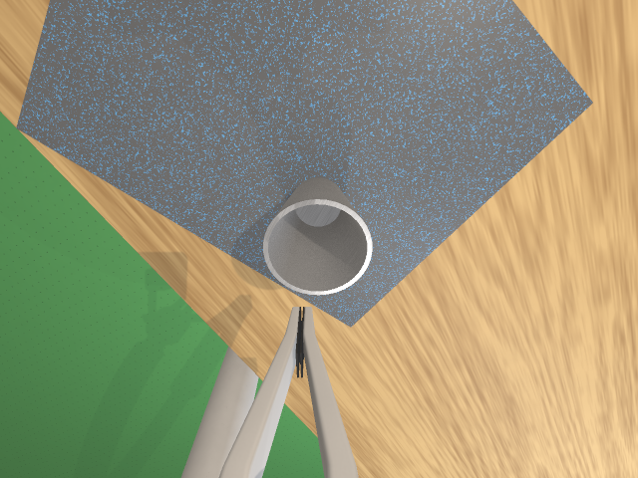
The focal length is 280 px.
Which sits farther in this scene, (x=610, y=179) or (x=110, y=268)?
(x=110, y=268)

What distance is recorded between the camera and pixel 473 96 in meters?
0.21

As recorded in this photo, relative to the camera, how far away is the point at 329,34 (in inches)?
7.66

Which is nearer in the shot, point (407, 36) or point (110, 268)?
point (407, 36)

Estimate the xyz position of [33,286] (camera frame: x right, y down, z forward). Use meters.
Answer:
(-1.236, 0.205, 1.223)

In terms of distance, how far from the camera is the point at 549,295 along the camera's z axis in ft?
0.97

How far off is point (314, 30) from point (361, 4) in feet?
0.11

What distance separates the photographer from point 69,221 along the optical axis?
1.09 metres

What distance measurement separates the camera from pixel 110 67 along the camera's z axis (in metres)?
0.20

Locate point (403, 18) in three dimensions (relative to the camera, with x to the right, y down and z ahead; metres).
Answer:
(0.057, -0.149, 0.191)

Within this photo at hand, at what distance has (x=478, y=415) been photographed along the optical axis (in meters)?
0.39

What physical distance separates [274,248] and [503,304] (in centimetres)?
26.3

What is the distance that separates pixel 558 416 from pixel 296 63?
1.783 ft

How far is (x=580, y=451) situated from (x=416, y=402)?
0.29m

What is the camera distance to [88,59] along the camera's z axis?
201mm

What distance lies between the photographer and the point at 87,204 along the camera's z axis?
1056mm

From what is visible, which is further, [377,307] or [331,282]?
[377,307]
